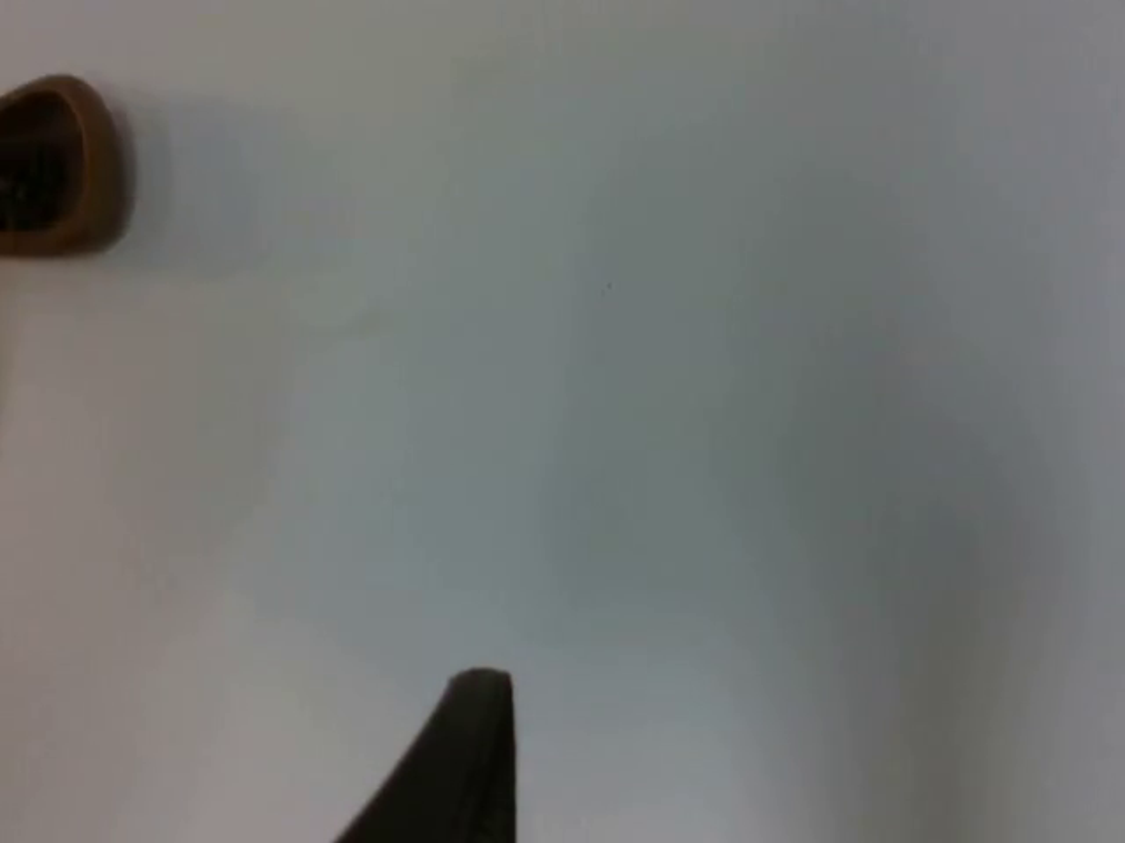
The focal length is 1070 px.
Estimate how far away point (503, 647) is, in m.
0.38
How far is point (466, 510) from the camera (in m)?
0.39
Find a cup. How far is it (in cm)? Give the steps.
Pixel: (55, 164)
Edge pixels: (65, 76), (65, 255)
Apparent size = 255 - 76 = 179 px
True size ≈ 7.0 cm
Distance = focal length × true size / apparent size = 1070 × 7.0 / 179 = 41.8 cm
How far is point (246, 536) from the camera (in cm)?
40.5
